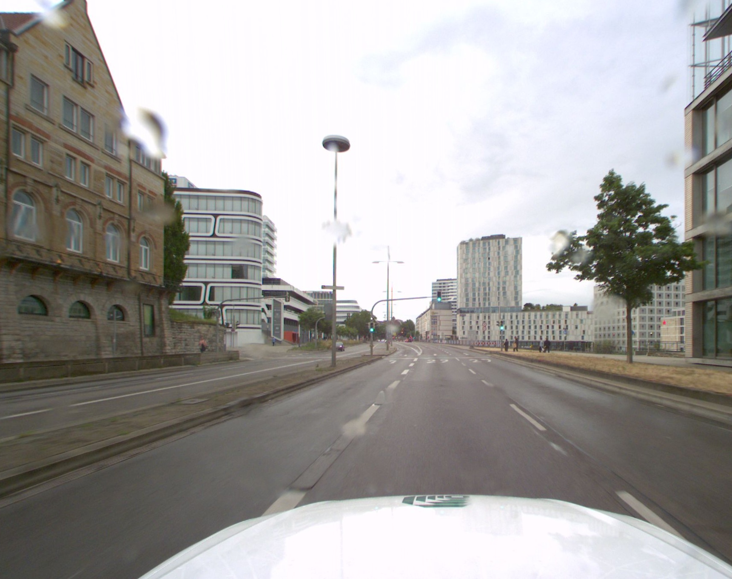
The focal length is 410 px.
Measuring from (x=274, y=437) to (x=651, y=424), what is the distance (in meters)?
6.54

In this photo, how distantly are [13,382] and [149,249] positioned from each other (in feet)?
55.3

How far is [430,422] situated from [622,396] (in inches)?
235

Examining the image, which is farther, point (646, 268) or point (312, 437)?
point (646, 268)

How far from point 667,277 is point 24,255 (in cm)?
3300

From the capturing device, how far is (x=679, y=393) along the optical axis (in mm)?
8234

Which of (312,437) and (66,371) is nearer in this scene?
(312,437)

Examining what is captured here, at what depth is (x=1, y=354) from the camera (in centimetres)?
2201

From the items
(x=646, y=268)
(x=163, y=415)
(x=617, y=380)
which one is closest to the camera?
(x=163, y=415)

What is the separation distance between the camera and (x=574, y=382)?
1298cm

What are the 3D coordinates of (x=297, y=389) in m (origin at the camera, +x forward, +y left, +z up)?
(13.89, 2.16, -3.31)

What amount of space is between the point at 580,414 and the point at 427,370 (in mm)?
13238

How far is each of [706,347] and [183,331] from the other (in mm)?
37853

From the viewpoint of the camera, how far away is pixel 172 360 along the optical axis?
28.2 meters

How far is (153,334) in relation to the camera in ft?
108

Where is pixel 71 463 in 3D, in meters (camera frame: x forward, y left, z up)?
(5.67, 3.66, -2.21)

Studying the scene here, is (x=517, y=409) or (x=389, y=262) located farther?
(x=389, y=262)

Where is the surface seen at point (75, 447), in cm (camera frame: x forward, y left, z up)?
(618, 392, -218)

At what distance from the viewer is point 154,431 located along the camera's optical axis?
721cm

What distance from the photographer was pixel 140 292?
106 feet

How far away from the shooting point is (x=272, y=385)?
13.5 meters

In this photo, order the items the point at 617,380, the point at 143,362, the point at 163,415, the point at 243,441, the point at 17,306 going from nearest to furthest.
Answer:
the point at 243,441
the point at 163,415
the point at 617,380
the point at 17,306
the point at 143,362

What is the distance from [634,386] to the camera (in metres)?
10.1
